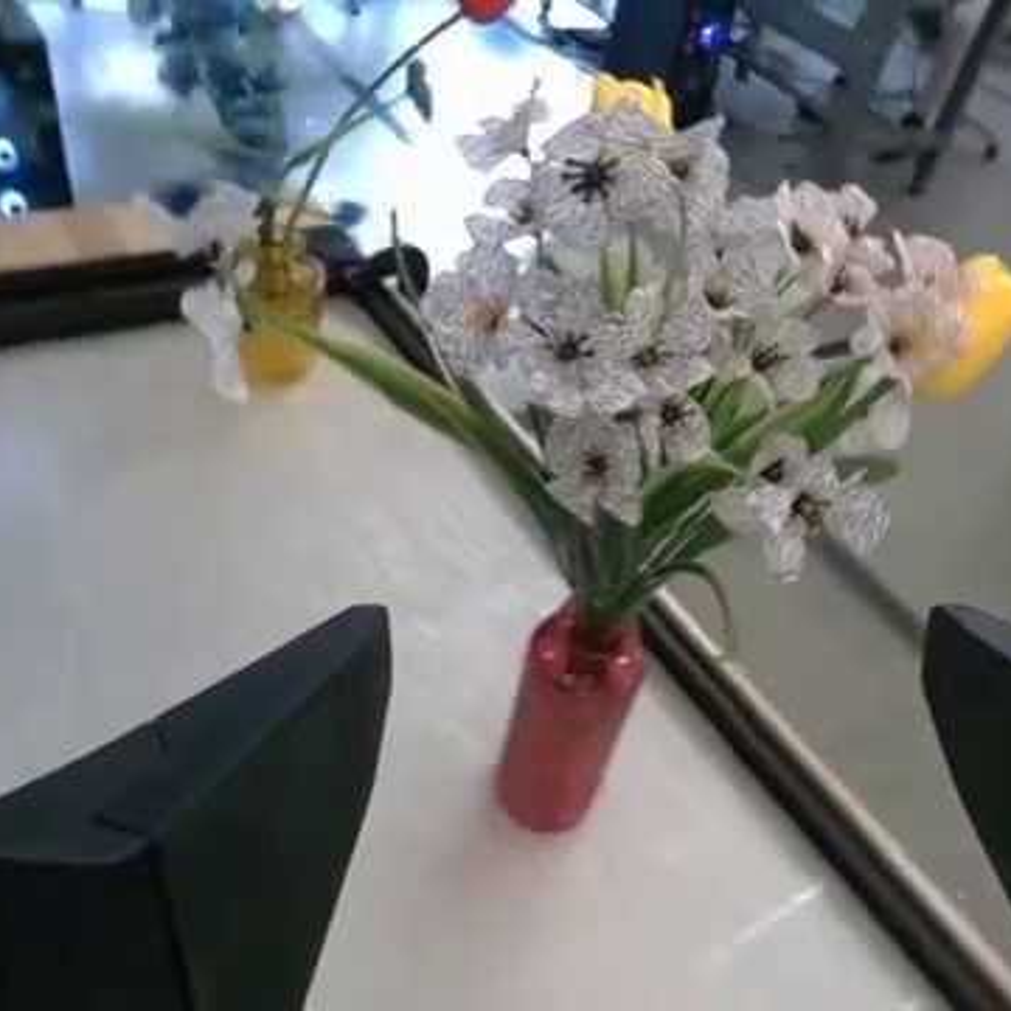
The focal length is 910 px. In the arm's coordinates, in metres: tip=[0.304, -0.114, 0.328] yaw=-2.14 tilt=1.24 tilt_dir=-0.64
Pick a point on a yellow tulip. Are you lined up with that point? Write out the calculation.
Yellow tulip: at (1001, 307)
Where the gripper would land if lowered vertically: below the image
Gap right in the image ~ 0.114 m
Gap up in the image ~ 0.167 m
Image right, in the arm's axes = (cos(yaw), sin(yaw)) = (cos(-2.14), sin(-2.14)) = (-0.539, -0.842)
Image up, in the arm's axes = (-sin(yaw), cos(yaw)) = (0.842, -0.539)
Move = gap right * image right + gap up * image up = 0.114 * (-0.539, -0.842) + 0.167 * (0.842, -0.539) = (0.079, -0.186) m
New position = tip + move = (0.304, -0.114) + (0.079, -0.186) = (0.383, -0.300) m
Length of the move = sqrt(0.079**2 + (-0.186)**2) = 0.202 m
Lined up (within 0.02 m)? 0.202 >= 0.02, so no
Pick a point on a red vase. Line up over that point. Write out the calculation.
Red vase: at (582, 678)
Where the gripper would land if lowered vertically: below the image
Gap right in the image ~ 0.024 m
Gap up in the image ~ 0.172 m
Image right, in the arm's axes = (cos(yaw), sin(yaw)) = (cos(-2.14), sin(-2.14)) = (-0.539, -0.842)
Image up, in the arm's axes = (-sin(yaw), cos(yaw)) = (0.842, -0.539)
Move = gap right * image right + gap up * image up = 0.024 * (-0.539, -0.842) + 0.172 * (0.842, -0.539) = (0.132, -0.113) m
New position = tip + move = (0.304, -0.114) + (0.132, -0.113) = (0.436, -0.227) m
Length of the move = sqrt(0.132**2 + (-0.113)**2) = 0.174 m
Lined up before the move (within 0.02 m)? 0.174 >= 0.02, so no
